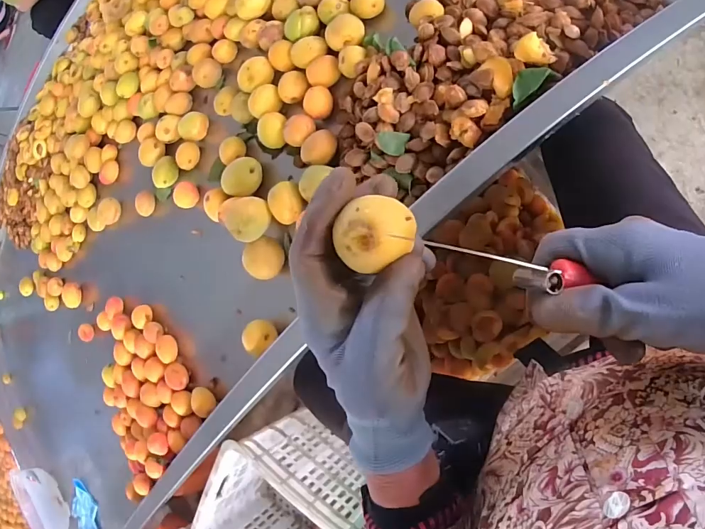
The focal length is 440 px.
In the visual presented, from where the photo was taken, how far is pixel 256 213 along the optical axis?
0.438 m

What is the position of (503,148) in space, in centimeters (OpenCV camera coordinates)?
(11.6, -9.5, 32.8)

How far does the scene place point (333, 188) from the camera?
225 millimetres

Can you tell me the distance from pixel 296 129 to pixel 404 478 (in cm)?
35.5

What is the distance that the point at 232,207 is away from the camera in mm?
466

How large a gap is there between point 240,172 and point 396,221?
31.8 cm

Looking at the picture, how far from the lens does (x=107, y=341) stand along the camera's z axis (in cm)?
70.6

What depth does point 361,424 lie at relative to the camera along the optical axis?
236 mm

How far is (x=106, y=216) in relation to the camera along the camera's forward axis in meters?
0.634

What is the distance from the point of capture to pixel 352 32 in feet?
1.398

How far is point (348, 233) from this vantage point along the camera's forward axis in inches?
8.50

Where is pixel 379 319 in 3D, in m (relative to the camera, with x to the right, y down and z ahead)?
(0.013, 0.027, 0.211)

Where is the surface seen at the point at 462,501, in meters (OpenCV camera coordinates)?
(0.072, 0.170, 0.274)

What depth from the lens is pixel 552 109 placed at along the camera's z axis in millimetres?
311

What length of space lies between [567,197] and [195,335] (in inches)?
19.50
